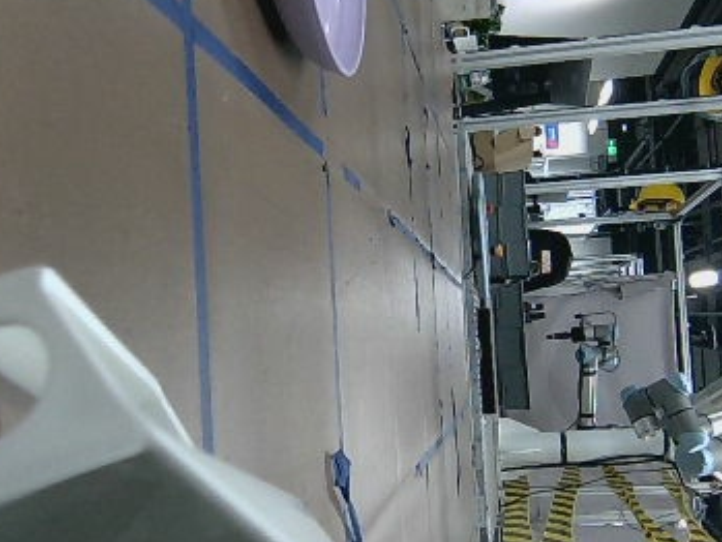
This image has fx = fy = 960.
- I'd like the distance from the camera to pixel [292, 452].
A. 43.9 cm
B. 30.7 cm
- A
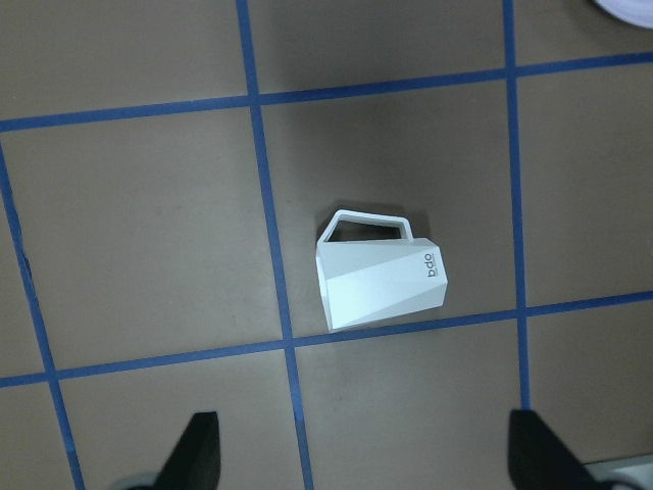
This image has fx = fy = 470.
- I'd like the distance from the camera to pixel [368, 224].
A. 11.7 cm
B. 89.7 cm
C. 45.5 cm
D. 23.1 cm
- C
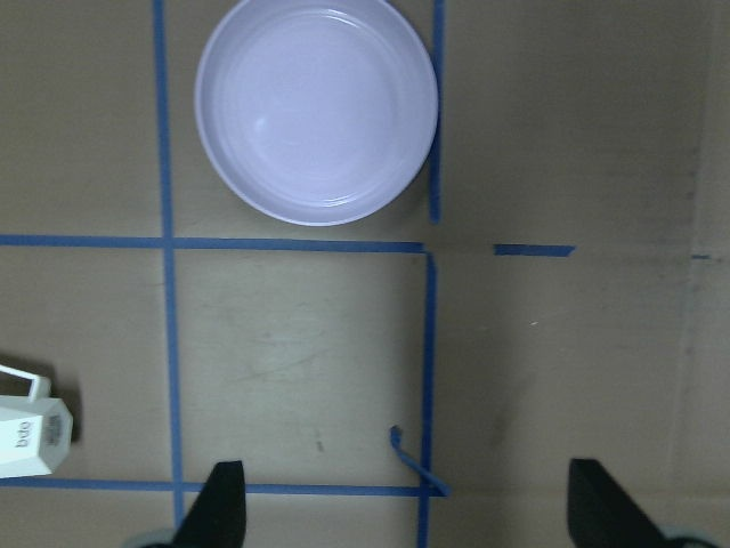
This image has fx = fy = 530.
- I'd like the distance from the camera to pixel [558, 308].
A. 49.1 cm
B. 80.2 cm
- A
